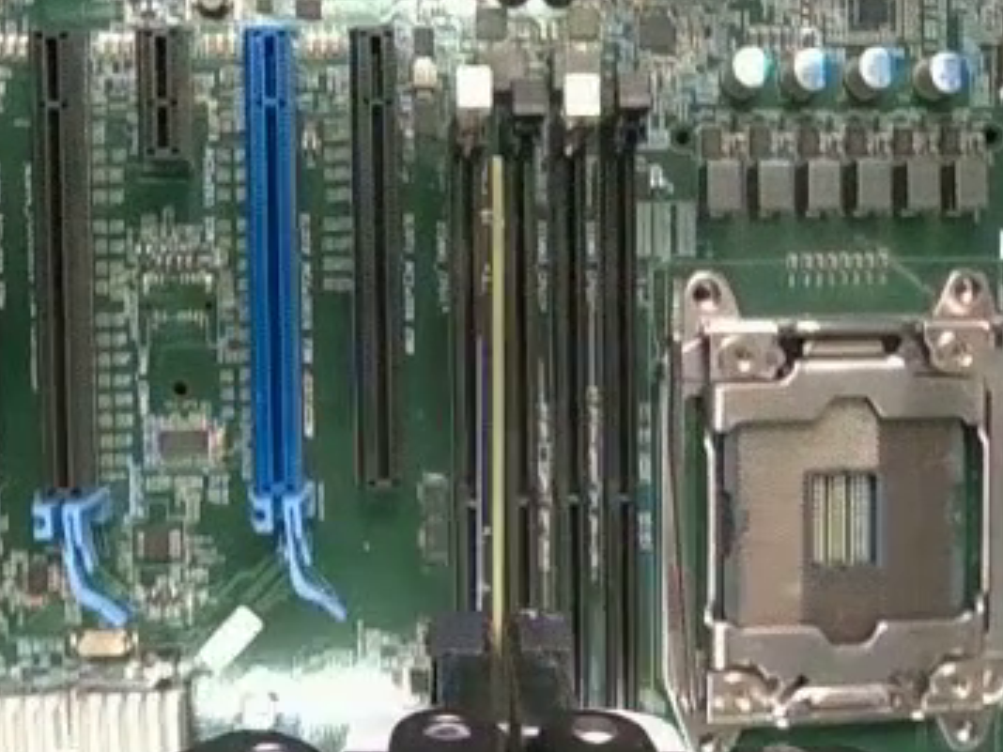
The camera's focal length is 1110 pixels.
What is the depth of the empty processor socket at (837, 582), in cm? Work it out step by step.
Real size ≈ 8.2 cm
Edges: (835, 329), (839, 723)
Size in pixels = sqrt((839 - 835)^2 + (723 - 329)^2) = 394 px
Distance from the camera = focal length * real size / size in pixels = 1110 * 8.2 / 394 = 23.1 cm
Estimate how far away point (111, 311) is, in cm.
22.1
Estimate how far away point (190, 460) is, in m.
0.223
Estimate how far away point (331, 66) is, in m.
0.223
